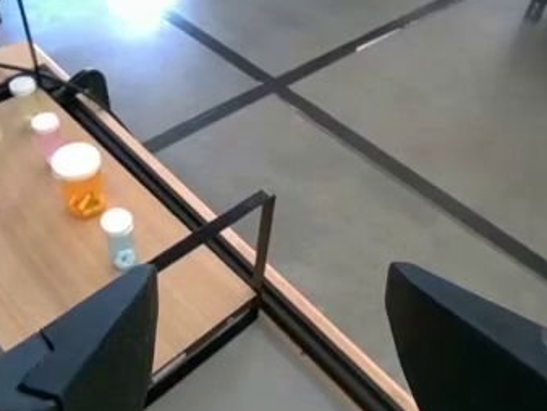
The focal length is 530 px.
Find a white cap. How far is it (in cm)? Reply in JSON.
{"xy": [78, 157], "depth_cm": 49.4}
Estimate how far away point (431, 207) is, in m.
1.742
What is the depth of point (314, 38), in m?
2.431
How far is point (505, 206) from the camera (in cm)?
175.8
